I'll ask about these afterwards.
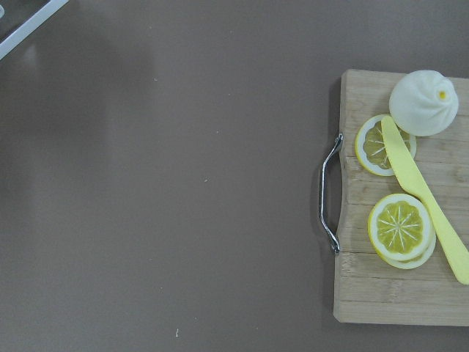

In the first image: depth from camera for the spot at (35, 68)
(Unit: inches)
12.9
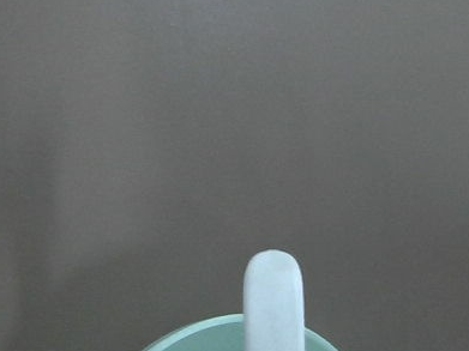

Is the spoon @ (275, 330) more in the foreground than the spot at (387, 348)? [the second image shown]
yes
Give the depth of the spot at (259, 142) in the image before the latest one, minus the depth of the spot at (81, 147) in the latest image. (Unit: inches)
2.5
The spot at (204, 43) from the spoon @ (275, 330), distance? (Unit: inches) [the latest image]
7.2
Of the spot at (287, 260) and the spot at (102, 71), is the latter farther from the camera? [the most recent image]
yes
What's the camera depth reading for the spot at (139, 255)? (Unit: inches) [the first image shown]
12.6
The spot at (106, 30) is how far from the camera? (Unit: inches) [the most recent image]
11.0
